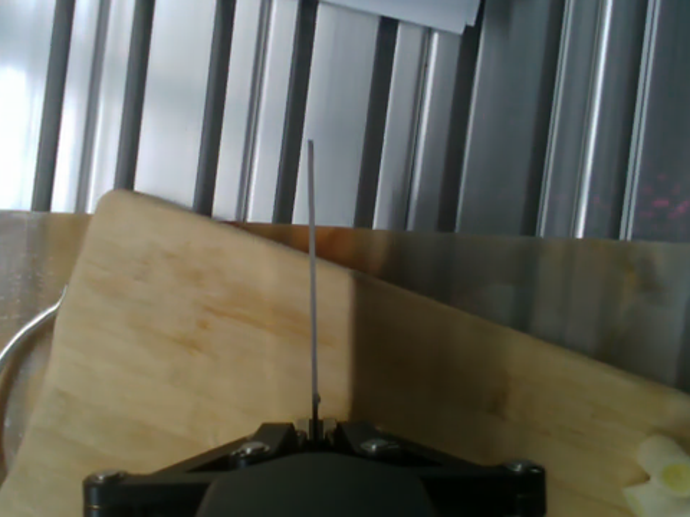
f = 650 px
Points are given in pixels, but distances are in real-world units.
The direct distance between the spot at pixel (319, 277) and the spot at pixel (578, 478) works out to 15 centimeters.
Straight-line distance, the spot at pixel (46, 404) to the spot at pixel (285, 300): 12 centimeters.
Between the spot at pixel (407, 55) and the spot at pixel (52, 412), the distance is 24 centimeters.
The spot at pixel (407, 55) has a depth from the camera of 32 centimeters.
The image puts the spot at pixel (285, 300) at a depth of 30 centimeters.
